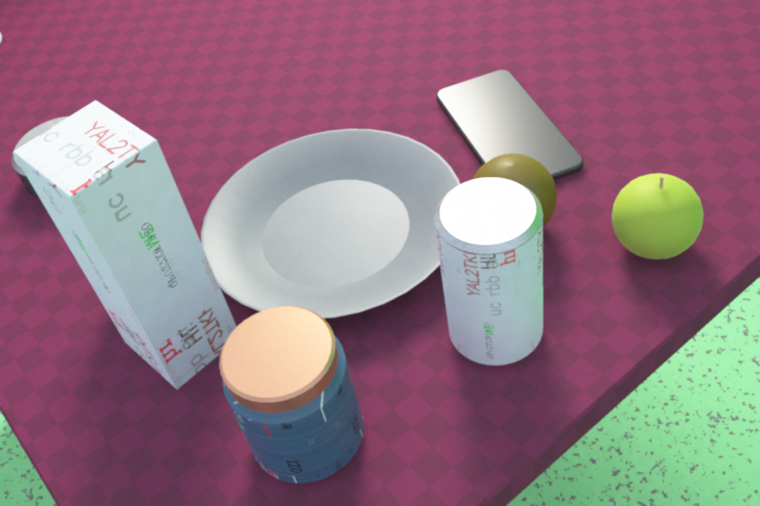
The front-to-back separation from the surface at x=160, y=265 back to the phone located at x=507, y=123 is 8.0 inches.
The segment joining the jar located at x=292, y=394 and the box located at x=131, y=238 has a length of 5.5 inches.
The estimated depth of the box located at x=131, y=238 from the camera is 20.5 inches.
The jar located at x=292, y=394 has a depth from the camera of 18.9 inches.
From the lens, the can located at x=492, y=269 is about 20.2 inches away.
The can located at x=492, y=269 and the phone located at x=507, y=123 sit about 10.8 inches from each other.
